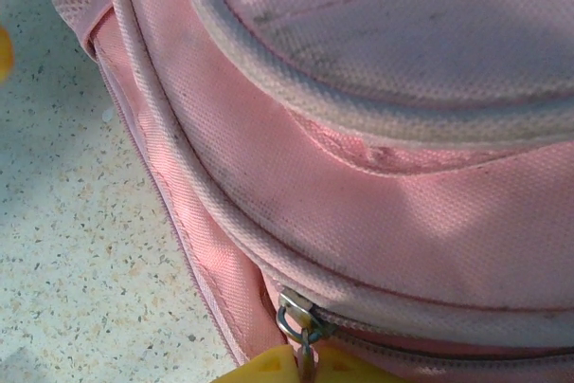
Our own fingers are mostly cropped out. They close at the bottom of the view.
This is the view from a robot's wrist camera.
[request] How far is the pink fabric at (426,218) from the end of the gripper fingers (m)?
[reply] 0.047
